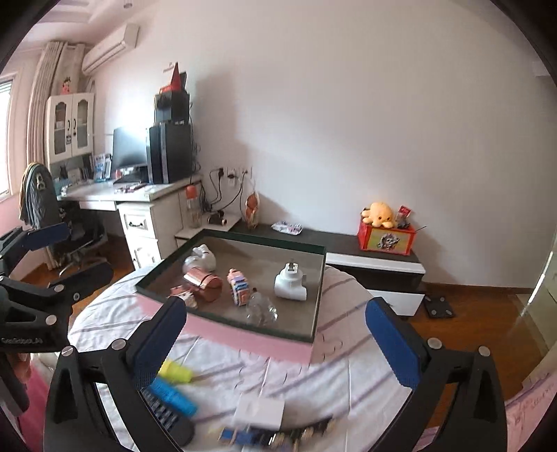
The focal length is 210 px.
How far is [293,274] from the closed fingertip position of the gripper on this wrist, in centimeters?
21.4

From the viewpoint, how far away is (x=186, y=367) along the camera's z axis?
0.751 feet

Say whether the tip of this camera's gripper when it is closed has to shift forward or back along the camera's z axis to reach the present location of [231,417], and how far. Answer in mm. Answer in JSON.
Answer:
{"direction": "forward", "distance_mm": 44}

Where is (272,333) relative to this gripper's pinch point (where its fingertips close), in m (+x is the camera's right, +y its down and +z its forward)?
(-0.004, 0.076, 0.106)

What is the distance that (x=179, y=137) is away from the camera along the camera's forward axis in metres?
1.129

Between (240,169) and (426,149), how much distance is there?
124.3 cm

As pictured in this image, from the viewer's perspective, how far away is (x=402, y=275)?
103.8cm

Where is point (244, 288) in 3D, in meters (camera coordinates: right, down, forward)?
(-0.046, 0.077, 0.322)

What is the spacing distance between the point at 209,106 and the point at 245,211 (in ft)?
2.583

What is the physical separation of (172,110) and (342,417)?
1.443 meters

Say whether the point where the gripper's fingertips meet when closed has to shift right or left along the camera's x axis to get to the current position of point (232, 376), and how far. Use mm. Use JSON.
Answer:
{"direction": "left", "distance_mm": 54}

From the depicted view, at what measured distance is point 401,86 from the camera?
0.904 metres

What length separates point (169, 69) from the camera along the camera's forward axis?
90.6 cm

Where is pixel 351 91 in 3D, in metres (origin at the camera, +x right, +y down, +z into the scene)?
(0.459, -0.882, 1.007)

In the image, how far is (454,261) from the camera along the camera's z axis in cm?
125.5

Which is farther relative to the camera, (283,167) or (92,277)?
(283,167)

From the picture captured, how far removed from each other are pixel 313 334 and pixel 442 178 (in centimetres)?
145.0

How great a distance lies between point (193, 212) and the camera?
1233mm

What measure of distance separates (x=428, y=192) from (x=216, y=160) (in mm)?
1449

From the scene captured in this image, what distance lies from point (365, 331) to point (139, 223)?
1.177 meters

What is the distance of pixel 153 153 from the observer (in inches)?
41.35

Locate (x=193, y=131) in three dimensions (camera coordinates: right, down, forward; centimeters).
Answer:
(-57.1, -75.2, 129.8)

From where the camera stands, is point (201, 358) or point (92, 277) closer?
point (92, 277)

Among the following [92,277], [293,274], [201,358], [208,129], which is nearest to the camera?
[92,277]

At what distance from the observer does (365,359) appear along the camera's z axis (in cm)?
24.3

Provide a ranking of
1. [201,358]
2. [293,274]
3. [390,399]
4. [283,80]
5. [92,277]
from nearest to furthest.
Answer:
[92,277] < [390,399] < [201,358] < [293,274] < [283,80]

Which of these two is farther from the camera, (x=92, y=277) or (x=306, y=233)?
(x=306, y=233)
